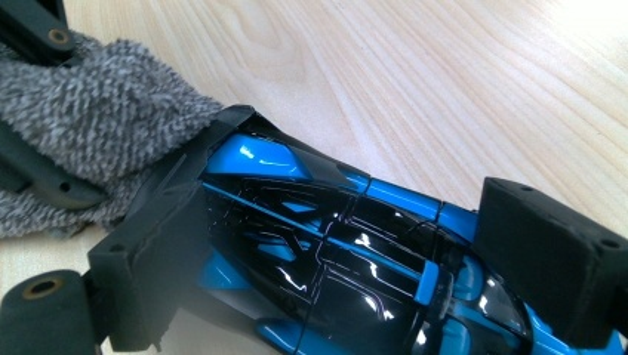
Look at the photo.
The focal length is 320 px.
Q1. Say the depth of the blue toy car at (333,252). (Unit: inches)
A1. 3.5in, roughly.

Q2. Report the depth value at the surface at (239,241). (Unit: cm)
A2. Somewhere near 9.5cm.

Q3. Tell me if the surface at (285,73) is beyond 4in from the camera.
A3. Yes.

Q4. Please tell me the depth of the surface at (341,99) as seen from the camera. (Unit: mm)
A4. The surface at (341,99) sits about 159mm away.

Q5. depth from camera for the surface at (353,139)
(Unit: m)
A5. Depth: 0.147m.

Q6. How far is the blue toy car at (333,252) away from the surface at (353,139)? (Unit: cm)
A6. I get 7.2cm.

